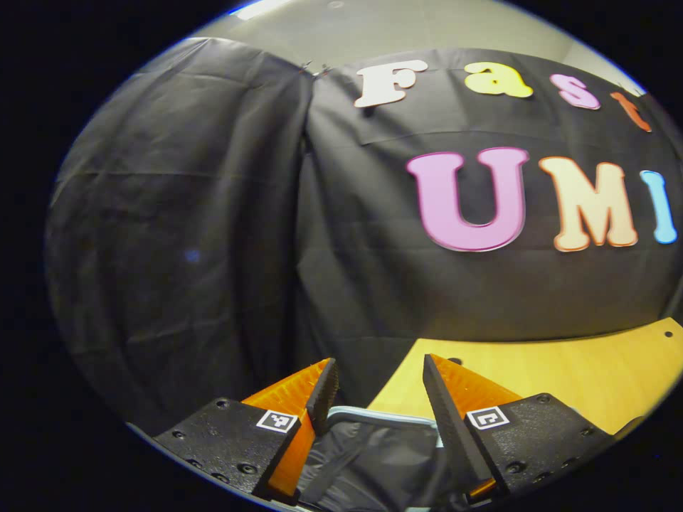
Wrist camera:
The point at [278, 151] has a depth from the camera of 65.9 cm.
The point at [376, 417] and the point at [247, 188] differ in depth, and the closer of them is the point at [376, 417].
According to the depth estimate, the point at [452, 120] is 48.6 cm from the camera.
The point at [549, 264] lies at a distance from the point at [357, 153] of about 67.3 cm.
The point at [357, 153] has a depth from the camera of 65.0 cm.
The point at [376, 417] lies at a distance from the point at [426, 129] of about 79.9 cm.
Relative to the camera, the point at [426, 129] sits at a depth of 53.1 cm.
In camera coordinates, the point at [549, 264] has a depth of 40.7 cm.
